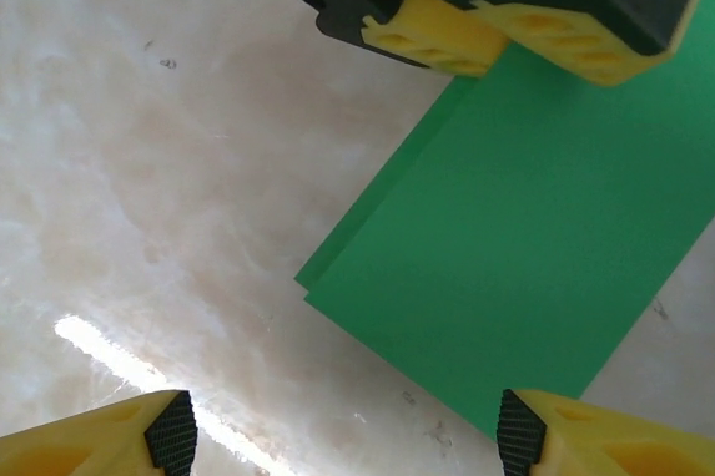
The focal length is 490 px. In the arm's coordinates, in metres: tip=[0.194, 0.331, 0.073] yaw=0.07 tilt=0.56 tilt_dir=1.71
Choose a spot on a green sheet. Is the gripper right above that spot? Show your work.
Green sheet: at (517, 234)
Where the gripper would land: (355, 360)
Error right in the image ~ 0.043 m
Error up in the image ~ 0.036 m
Image right, in the arm's axes = (cos(yaw), sin(yaw)) = (cos(0.07), sin(0.07)) = (0.998, 0.070)
Image up, in the arm's axes = (-sin(yaw), cos(yaw)) = (-0.070, 0.998)
Move = error right * image right + error up * image up = 0.043 * (0.998, 0.070) + 0.036 * (-0.070, 0.998) = (0.040, 0.039) m
Goal = tip + move = (0.194, 0.331) + (0.040, 0.039) = (0.234, 0.370) m
Length of the move = sqrt(0.040**2 + 0.039**2) = 0.056 m
Lined up (within 0.02 m)? 0.056 >= 0.02, so no
